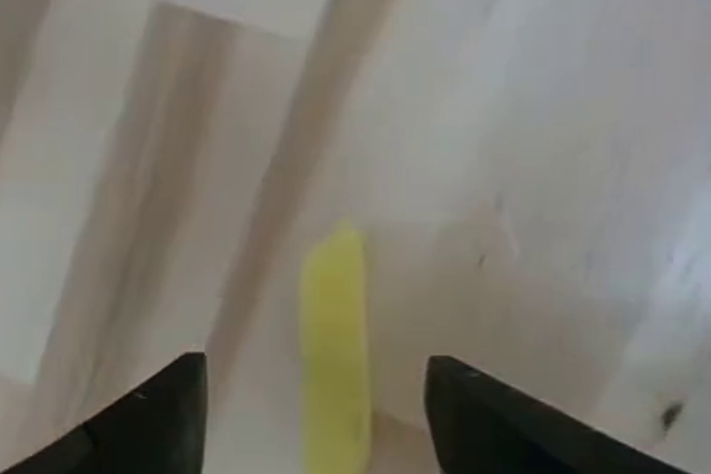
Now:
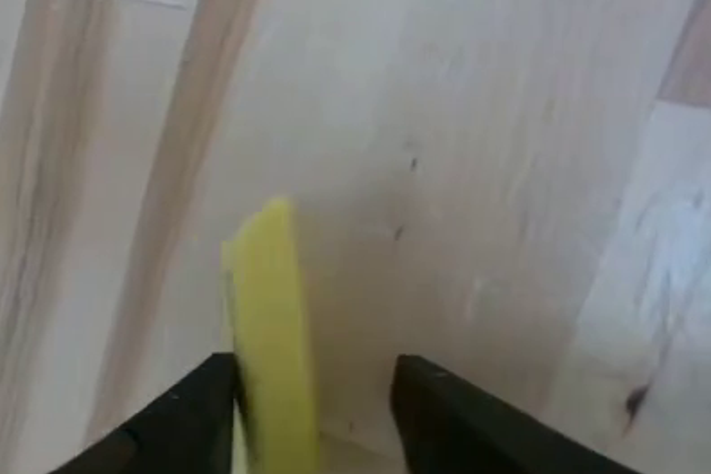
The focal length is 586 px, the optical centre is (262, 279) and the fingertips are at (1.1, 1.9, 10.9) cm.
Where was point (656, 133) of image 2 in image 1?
[708, 198]
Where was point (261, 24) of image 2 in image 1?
[372, 65]
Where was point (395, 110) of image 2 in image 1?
[483, 157]
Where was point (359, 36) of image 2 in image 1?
[459, 90]
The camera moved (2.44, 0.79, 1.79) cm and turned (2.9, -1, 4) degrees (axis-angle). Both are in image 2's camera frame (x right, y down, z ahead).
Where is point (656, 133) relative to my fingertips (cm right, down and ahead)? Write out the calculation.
In image 1: (708, 198)
Lens distortion: small
Corrected for the turn = (708, 198) rotated by (-2.9, 1, -4) degrees = (715, 196)
Parallax in y = 196 − 133 = 63 px
Pixels from centre = 196 − 279 = -83 px
Depth = (focal length × move down − pixels from centre × move ahead) ÷ parallax = (586 × 0.79 − (-83) × 1.79) ÷ 63 = (462.94 − (-148.57)) ÷ 63 = 611.51 ÷ 63 = 9.7 cm
Right of the camera = (x − centre x) × depth ÷ focal length = (656 − 262) × 9.7 ÷ 586 = 6.5 cm
Down from the camera = (y − centre y) × depth ÷ focal length = (133 − 279) × 9.7 ÷ 586 = -2.4 cm
From the fingertips = (right, down, depth) − fingertips = (6.5, -2.4, 9.7) − (1.1, 1.9, 10.9) = (5.4, -4.3, -1.2) cm
If I closed now, would that point be between the fingertips? no
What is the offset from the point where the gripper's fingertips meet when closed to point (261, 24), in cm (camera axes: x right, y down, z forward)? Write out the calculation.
In image 1: (372, 65)
Lens distortion: small
Corrected for the turn = (372, 65) rotated by (-2.9, 1, -4) degrees = (367, 90)
Parallax in x = 367 − 261 = 106 px
Pixels from centre = 367 − 262 = 105 px
Depth = (focal length × move right − pixels from centre × move ahead) ÷ parallax = (586 × 2.44 − 105 × 1.79) ÷ 106 = (1429.84 − 187.95) ÷ 106 = 1241.89 ÷ 106 = 11.7 cm
Right of the camera = (x − centre x) × depth ÷ focal length = (261 − 262) × 11.7 ÷ 586 = 0.0 cm
Down from the camera = (y − centre y) × depth ÷ focal length = (24 − 279) × 11.7 ÷ 586 = -5.1 cm
From the fingertips = (right, down, depth) − fingertips = (0.0, -5.1, 11.7) − (1.1, 1.9, 10.9) = (-1.1, -7.0, 0.8) cm
If I closed now, would that point be between the fingertips? no
